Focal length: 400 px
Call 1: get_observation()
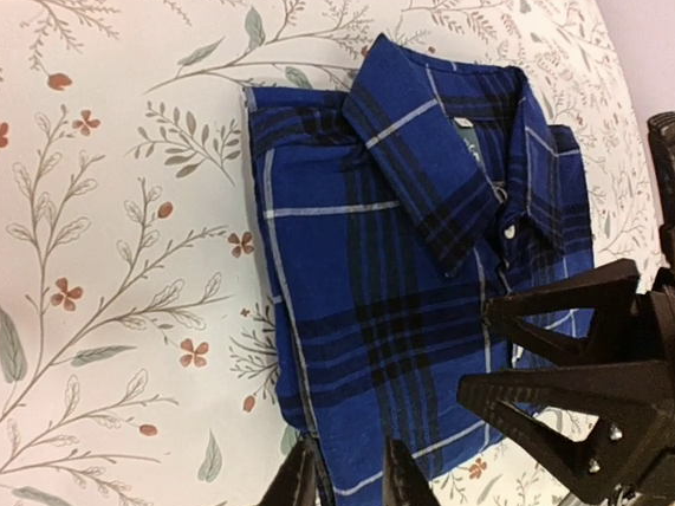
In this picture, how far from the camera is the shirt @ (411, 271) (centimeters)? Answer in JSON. {"value_cm": 18.9}
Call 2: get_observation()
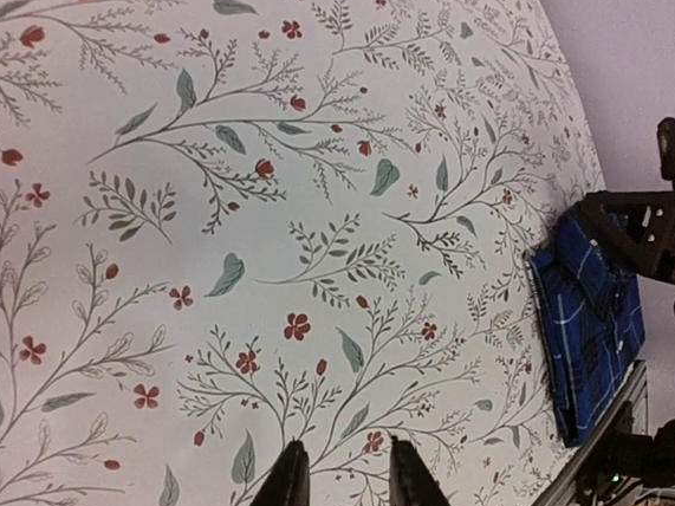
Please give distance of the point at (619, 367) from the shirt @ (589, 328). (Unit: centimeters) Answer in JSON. {"value_cm": 10.9}
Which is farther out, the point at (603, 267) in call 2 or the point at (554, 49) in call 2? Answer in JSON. {"value": "point at (554, 49) in call 2"}
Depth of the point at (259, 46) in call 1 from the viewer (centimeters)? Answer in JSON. {"value_cm": 19.3}
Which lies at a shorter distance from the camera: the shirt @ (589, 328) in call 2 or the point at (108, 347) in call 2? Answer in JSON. {"value": "point at (108, 347) in call 2"}
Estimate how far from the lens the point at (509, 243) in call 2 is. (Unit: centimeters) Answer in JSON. {"value_cm": 34.7}
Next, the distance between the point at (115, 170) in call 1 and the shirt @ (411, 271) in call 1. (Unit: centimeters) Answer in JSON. {"value_cm": 14.4}
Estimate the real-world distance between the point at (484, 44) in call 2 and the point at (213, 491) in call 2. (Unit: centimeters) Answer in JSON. {"value_cm": 46.7}
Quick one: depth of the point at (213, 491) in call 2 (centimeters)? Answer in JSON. {"value_cm": 18.7}
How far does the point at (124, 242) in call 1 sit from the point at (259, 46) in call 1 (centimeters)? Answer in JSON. {"value_cm": 12.1}
